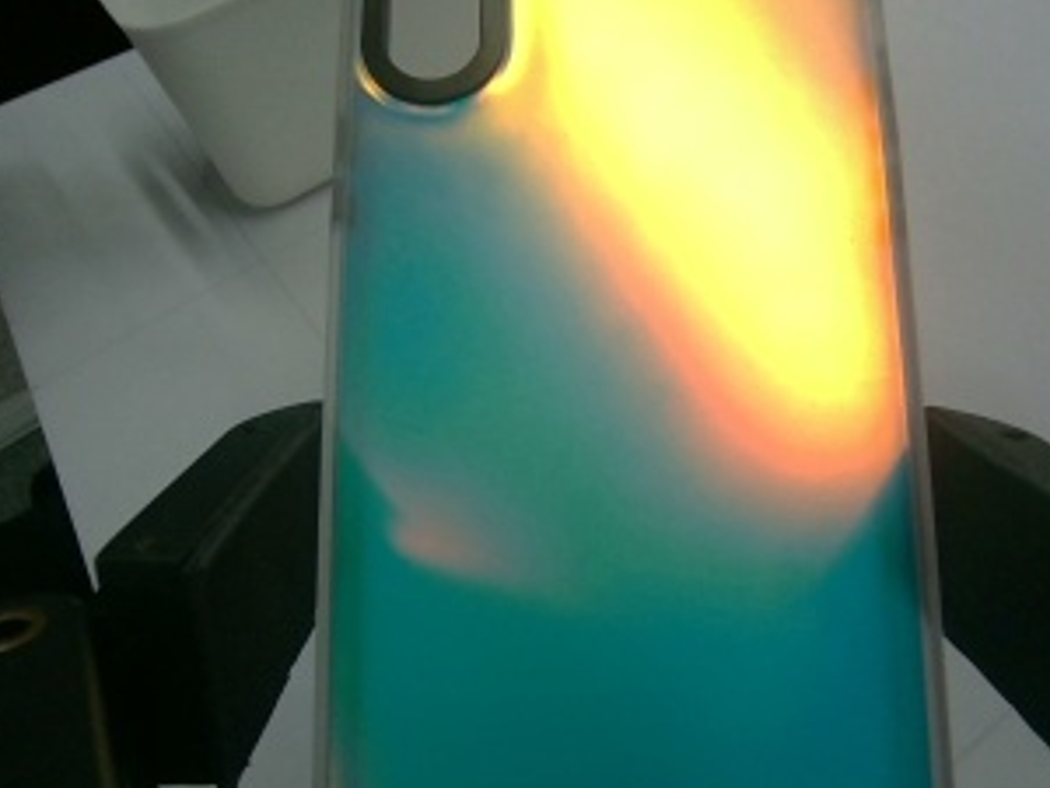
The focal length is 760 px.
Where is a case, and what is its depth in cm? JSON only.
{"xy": [631, 516], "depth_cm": 8.3}
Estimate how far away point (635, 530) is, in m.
0.082
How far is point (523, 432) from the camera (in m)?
0.083
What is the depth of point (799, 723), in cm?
8.0
